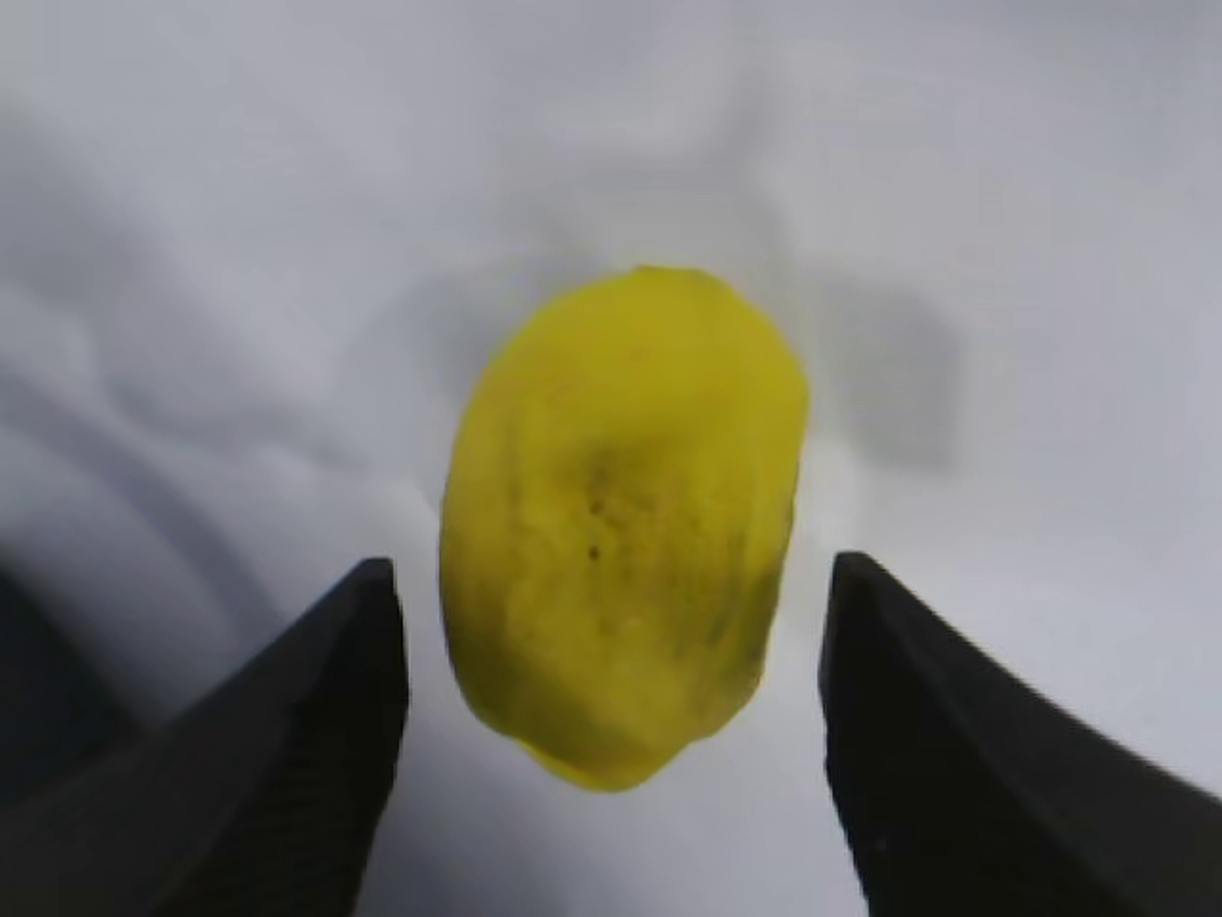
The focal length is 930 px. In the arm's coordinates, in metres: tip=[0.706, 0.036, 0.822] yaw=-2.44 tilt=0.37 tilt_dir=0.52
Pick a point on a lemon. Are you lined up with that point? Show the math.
Lemon: pixel (621, 518)
Going straight down, the gripper lands at: (606, 620)
Offset right in the picture ≈ 0.006 m
Offset up in the picture ≈ 0.021 m
Picture right, in the arm's axes = (cos(yaw), sin(yaw)) = (cos(-2.44), sin(-2.44)) = (-0.764, -0.645)
Picture up, in the arm's axes = (-sin(yaw), cos(yaw)) = (0.645, -0.764)
Move = offset right * picture right + offset up * picture up = 0.006 * (-0.764, -0.645) + 0.021 * (0.645, -0.764) = (0.009, -0.020) m
Goal = tip + move = (0.706, 0.036) + (0.009, -0.020) = (0.715, 0.016) m
Length of the move = sqrt(0.009^2 + (-0.020)^2) = 0.022 m
Lined up (within 0.02 m)? 0.022 >= 0.02, so no
